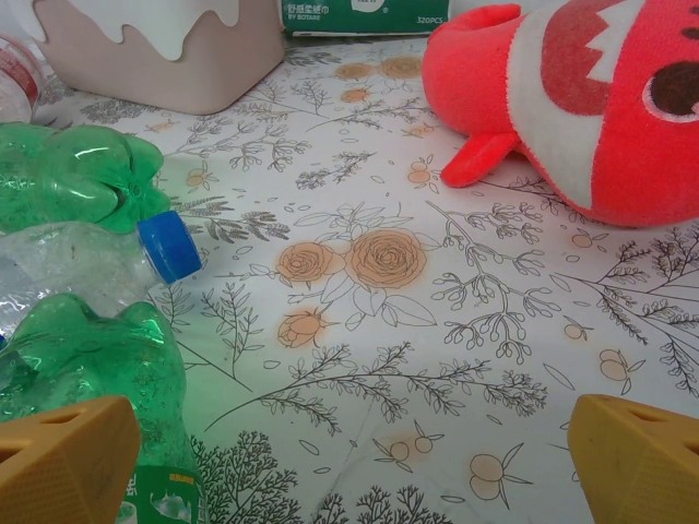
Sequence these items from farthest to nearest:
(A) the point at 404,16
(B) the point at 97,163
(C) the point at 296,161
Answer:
(A) the point at 404,16
(C) the point at 296,161
(B) the point at 97,163

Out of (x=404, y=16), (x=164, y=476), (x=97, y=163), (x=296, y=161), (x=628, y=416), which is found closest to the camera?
(x=628, y=416)

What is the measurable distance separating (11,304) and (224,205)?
12.0cm

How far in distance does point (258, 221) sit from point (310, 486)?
14.1cm

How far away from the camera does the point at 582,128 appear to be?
7.00 inches

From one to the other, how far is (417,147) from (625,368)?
0.17m

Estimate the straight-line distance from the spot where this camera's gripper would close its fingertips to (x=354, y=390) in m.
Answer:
0.08

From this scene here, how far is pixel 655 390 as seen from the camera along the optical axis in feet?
0.53

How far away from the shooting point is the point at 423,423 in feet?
0.53

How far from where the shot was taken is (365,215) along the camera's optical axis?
0.775 ft

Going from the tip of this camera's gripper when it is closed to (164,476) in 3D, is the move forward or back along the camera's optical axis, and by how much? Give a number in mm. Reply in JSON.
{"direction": "forward", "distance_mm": 20}

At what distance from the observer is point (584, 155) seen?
179 millimetres

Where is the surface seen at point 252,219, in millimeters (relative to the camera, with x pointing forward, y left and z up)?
(242, 55, 23)

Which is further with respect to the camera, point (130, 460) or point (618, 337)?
point (618, 337)

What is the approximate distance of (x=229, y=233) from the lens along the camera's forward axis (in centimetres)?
23.7

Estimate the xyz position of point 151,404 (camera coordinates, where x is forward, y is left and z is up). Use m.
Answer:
(0.136, 0.063, -0.046)

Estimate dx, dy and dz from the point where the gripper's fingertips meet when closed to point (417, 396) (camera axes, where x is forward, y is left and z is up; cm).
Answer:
(7.4, -2.6, -1.9)

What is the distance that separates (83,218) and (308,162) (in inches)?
5.09

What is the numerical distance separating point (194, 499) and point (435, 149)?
0.23m

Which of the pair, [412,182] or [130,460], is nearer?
[130,460]

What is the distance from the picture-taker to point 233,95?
32.0 cm

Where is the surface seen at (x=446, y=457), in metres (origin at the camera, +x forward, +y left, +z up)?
(0.152, -0.034, -0.070)

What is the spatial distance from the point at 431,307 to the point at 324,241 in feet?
0.22

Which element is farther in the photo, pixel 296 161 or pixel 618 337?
pixel 296 161

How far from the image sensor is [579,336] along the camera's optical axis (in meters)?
0.18

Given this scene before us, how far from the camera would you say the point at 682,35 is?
0.528ft

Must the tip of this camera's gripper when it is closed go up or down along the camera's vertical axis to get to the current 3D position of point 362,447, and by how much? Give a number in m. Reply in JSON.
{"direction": "down", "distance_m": 0.034}
